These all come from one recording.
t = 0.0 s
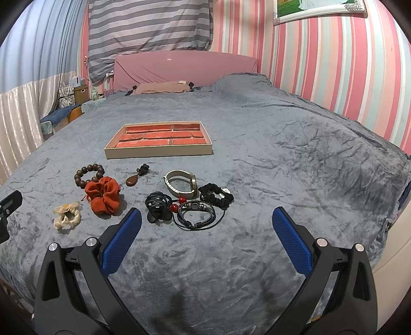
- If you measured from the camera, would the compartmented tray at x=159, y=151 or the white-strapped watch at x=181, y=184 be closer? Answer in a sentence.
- The white-strapped watch sits closer.
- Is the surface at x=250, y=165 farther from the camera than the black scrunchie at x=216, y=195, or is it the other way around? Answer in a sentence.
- The surface at x=250, y=165 sits farther back.
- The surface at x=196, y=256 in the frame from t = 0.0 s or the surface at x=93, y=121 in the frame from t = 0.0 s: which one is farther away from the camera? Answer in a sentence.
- The surface at x=93, y=121 in the frame from t = 0.0 s is the farther one.
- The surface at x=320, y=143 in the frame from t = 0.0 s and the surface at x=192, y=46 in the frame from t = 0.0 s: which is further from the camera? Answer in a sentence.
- The surface at x=192, y=46 in the frame from t = 0.0 s is deeper.
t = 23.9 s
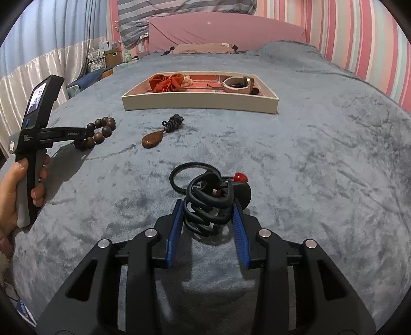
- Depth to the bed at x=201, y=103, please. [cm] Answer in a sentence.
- I'd say 29.3 cm.
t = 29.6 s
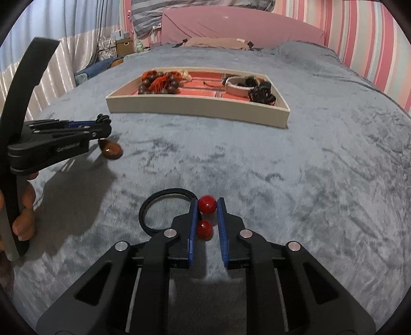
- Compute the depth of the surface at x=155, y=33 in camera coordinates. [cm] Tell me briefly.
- About 150.2 cm from the camera.
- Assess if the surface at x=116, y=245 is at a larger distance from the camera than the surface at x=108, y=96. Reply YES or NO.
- NO
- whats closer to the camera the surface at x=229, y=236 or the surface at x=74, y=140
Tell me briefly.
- Going with the surface at x=229, y=236.
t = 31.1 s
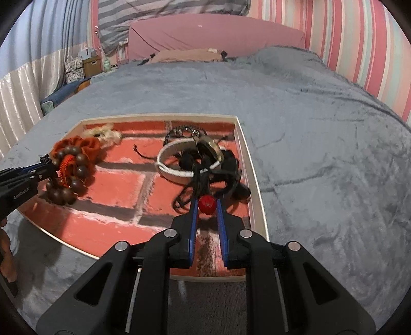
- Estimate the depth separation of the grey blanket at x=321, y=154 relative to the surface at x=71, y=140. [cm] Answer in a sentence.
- The grey blanket at x=321, y=154 is farther by 4.0 cm.
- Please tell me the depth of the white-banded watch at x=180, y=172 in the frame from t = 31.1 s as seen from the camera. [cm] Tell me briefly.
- Roughly 17.1 cm.
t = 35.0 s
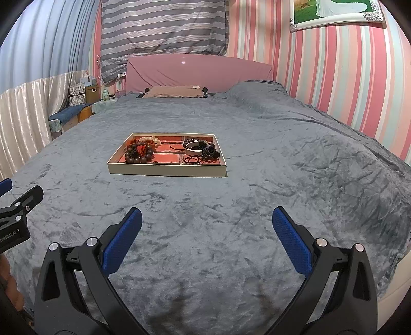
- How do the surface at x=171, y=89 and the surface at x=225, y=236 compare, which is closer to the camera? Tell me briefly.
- The surface at x=225, y=236, by the look of it.
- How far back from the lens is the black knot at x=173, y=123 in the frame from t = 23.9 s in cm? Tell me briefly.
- 23.2 cm.
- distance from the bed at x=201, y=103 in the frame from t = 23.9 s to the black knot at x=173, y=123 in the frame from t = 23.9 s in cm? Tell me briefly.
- Close to 9.2 cm.
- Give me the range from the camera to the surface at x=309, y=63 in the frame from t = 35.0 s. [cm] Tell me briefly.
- Roughly 109.7 cm.
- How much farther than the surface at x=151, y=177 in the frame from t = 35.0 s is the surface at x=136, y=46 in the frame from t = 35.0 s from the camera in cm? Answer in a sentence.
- Depth difference is 111.9 cm.
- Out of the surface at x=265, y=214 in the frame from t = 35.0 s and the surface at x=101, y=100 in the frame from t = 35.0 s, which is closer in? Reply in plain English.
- Should be the surface at x=265, y=214 in the frame from t = 35.0 s.
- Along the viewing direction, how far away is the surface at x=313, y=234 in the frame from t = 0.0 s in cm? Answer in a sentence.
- It's roughly 24.2 cm from the lens.
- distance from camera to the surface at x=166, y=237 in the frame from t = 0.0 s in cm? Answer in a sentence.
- The camera is 24.0 cm from the surface at x=166, y=237 in the frame from t = 0.0 s.
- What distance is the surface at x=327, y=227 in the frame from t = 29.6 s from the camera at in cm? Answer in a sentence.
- It's 12.0 cm away.
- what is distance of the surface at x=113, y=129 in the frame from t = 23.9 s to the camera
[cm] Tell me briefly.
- 25.3 cm from the camera.
